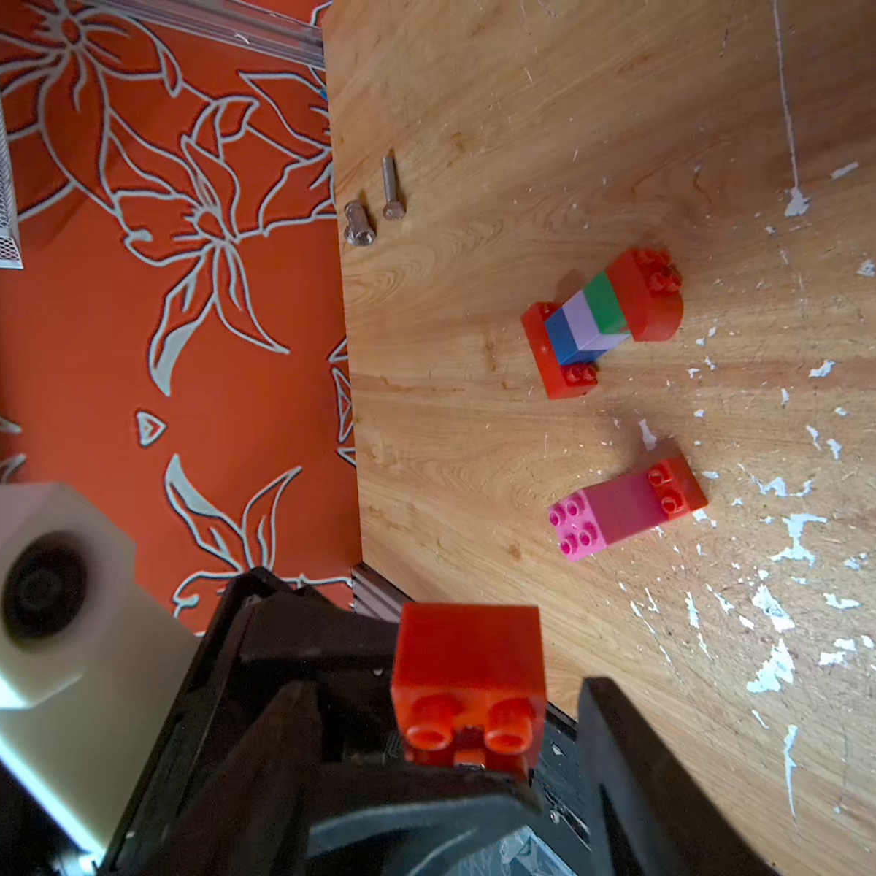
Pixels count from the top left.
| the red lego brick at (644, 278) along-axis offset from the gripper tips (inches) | 8.9 |
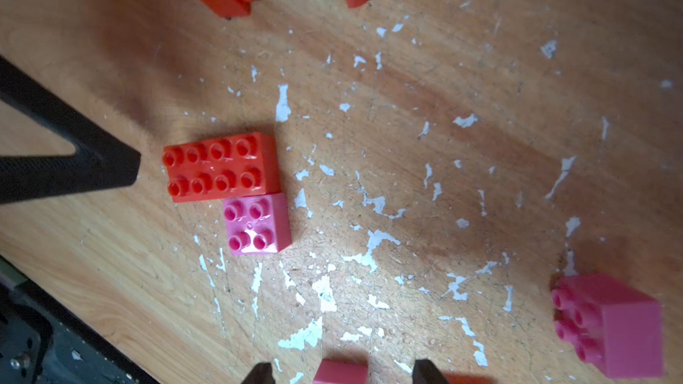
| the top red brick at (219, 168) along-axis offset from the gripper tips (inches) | 3.4 |
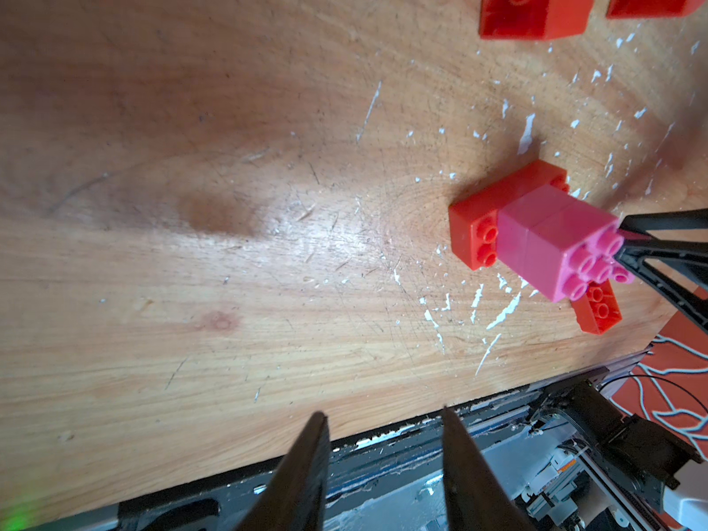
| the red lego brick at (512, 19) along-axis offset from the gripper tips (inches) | 2.6 |
